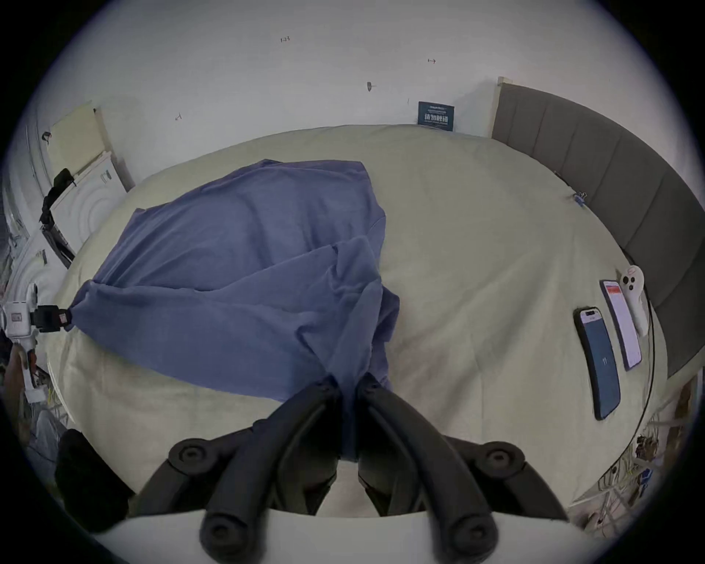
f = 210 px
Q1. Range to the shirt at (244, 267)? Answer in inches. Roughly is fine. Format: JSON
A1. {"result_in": 9}

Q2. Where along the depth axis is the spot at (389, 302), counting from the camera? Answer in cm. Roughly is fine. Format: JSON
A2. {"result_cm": 18}

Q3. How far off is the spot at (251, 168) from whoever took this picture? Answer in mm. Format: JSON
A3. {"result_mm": 339}

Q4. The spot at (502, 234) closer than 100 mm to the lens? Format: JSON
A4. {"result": false}

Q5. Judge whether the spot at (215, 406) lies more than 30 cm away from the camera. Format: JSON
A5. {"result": false}

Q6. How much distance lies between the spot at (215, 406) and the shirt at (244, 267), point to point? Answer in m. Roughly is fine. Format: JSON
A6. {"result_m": 0.15}

